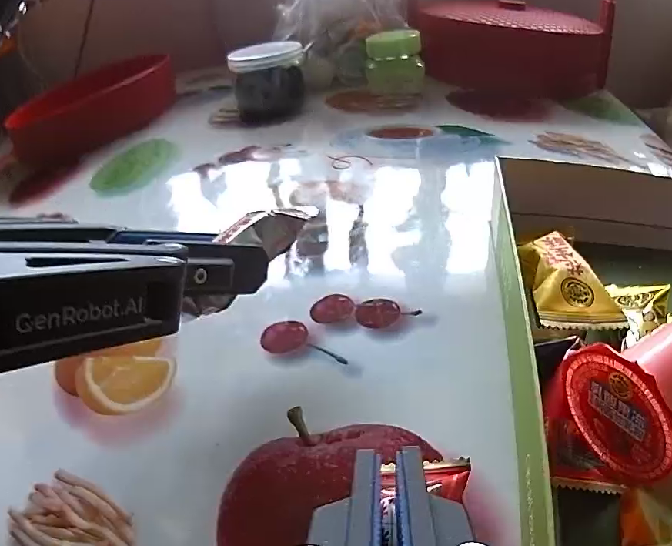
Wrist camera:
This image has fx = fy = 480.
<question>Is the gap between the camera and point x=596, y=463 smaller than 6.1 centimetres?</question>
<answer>no</answer>
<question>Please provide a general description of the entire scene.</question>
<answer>The photo shows a glossy white table surface decorated with printed fruit and other food images. Two gripper devices are visible, one at the left and one at the bottom, each near a wrapped item, while an open box of colorful wrapped snacks stands on the right. Jars and red containers are arranged toward the back.</answer>
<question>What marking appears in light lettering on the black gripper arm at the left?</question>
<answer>The black arm bears the text "GenRobot.AI".</answer>
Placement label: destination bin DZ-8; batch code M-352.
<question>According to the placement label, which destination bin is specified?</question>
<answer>The specified destination bin is DZ-8.</answer>
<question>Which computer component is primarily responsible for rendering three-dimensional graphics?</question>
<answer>The graphics processing unit</answer>
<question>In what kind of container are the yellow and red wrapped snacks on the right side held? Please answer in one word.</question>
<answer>Box</answer>
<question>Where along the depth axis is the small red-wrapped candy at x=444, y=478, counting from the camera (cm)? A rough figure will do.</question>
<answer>13 centimetres</answer>
